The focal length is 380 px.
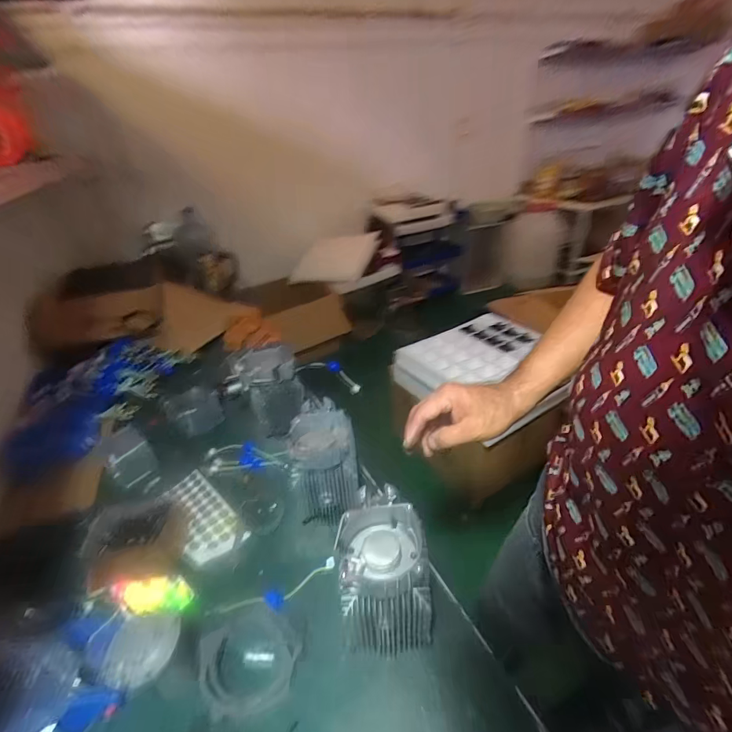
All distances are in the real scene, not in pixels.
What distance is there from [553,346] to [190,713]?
701 mm

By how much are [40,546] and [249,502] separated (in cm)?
41.0

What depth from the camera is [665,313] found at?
0.727 ft

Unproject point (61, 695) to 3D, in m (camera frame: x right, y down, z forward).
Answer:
(-0.389, 0.420, 0.490)

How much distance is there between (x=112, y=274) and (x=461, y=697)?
2.00 m

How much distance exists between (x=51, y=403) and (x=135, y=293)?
0.51 meters

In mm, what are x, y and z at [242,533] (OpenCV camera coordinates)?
(-249, 336, 773)

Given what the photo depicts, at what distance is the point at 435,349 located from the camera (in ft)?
5.14

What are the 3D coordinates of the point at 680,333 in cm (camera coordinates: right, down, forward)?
(17.1, -1.8, 20.9)

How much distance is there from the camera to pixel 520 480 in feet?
5.59

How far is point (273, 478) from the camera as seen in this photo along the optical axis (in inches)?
34.72

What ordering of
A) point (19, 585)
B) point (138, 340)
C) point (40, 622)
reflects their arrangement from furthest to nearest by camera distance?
point (138, 340)
point (19, 585)
point (40, 622)

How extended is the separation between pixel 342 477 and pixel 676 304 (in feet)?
1.94

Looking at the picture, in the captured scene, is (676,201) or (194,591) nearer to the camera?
(676,201)

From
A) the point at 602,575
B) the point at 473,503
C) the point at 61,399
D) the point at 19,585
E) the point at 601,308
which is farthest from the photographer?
the point at 473,503

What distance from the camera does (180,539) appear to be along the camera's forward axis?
2.514 ft

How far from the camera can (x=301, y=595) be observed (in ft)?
2.10

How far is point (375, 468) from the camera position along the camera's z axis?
1.78 metres

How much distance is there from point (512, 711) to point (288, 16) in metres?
2.66

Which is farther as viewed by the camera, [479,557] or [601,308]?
[479,557]

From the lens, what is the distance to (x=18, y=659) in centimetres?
51.5

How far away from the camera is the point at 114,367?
122.7 centimetres

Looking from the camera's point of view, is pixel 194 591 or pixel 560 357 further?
pixel 194 591
